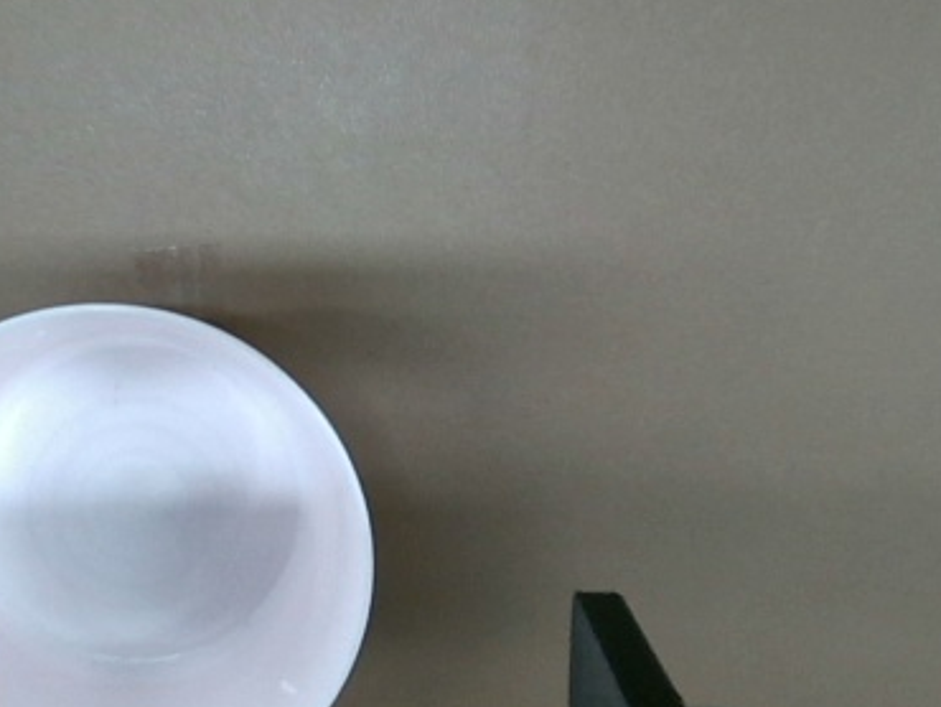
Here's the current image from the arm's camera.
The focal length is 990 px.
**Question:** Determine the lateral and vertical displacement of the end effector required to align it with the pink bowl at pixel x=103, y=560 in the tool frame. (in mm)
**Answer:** The gripper should go 54 millimetres left and 31 millimetres down.

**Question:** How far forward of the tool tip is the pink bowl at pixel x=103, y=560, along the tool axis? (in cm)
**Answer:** 9.3 centimetres along the approach axis.

